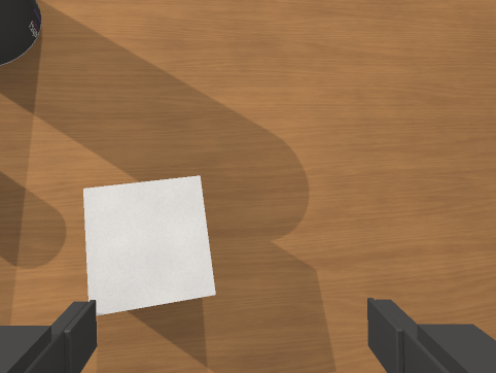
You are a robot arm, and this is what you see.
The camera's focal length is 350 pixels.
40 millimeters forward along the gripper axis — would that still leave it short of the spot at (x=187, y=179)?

No

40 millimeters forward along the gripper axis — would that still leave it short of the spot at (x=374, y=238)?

Yes

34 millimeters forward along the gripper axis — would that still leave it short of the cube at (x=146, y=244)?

No

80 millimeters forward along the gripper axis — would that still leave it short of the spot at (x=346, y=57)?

Yes

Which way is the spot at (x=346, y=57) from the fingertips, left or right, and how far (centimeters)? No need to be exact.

9 centimeters right

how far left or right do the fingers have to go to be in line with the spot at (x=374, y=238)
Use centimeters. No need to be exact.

9 centimeters right

